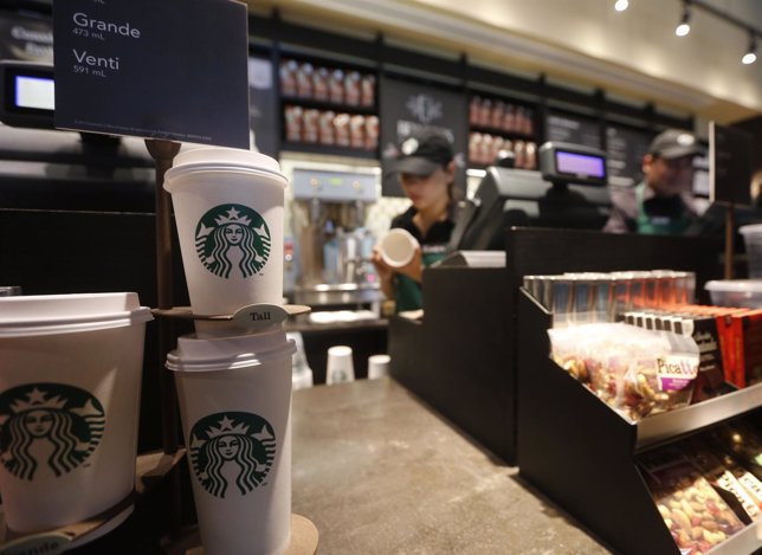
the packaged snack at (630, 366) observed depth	45 centimeters.
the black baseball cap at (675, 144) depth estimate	155 centimeters.
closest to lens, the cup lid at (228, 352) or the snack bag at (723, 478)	The cup lid.
